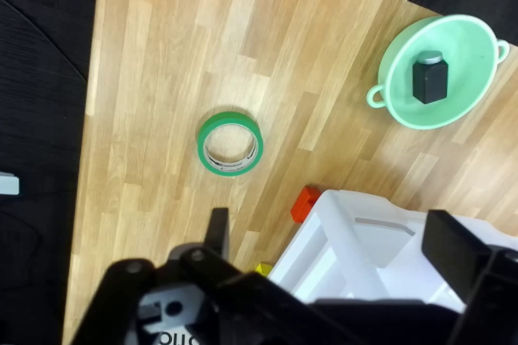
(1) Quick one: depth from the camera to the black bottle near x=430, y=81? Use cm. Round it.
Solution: approx. 51 cm
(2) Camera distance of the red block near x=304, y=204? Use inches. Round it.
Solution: approx. 25 in
